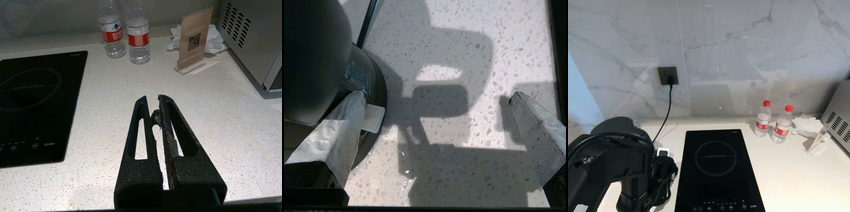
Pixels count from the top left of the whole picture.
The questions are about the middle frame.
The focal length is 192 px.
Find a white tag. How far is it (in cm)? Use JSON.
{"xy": [374, 117], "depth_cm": 12.0}
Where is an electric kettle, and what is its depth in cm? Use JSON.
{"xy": [287, 53], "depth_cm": 6.3}
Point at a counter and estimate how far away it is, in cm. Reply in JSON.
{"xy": [440, 176], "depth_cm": 14.3}
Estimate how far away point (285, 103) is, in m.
0.066
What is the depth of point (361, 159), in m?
0.162
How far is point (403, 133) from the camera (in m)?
0.162
